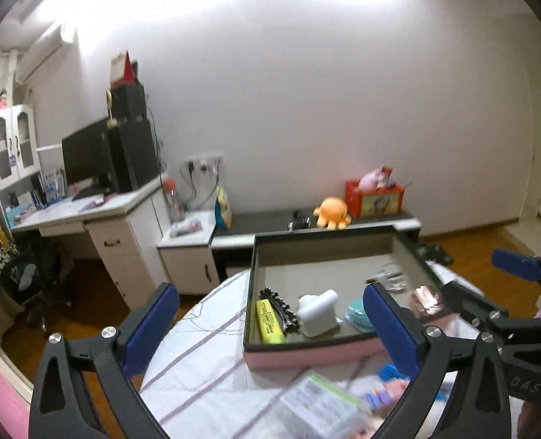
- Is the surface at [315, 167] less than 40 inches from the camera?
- No
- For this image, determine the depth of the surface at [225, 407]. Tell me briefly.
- It's 7.0 inches away.
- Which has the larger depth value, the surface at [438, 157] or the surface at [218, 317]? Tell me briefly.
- The surface at [438, 157] is deeper.
